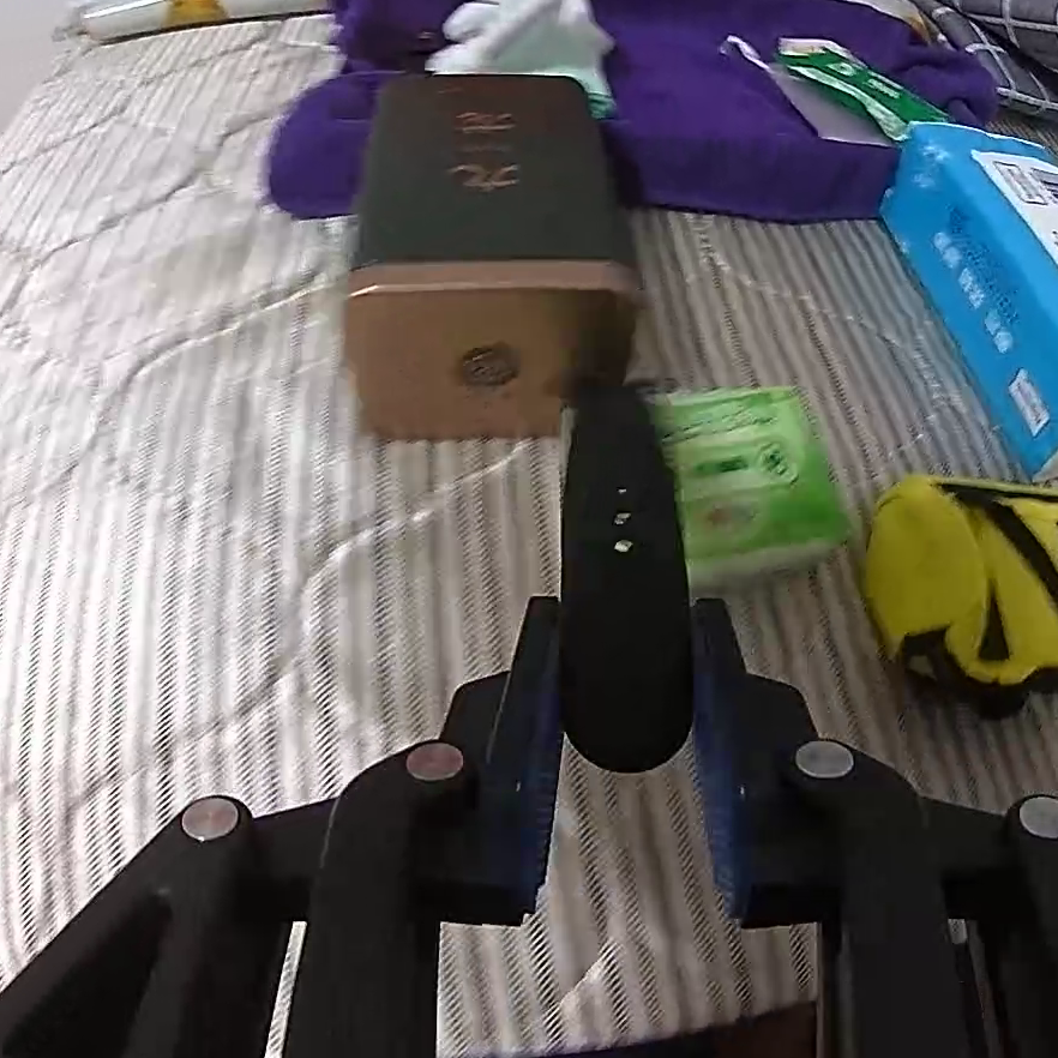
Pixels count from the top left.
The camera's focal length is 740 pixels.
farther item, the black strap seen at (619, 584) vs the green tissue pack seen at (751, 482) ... green tissue pack
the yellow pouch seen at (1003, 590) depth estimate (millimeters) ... 200
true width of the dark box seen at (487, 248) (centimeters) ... 7.6
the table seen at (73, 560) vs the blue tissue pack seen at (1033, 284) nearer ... table
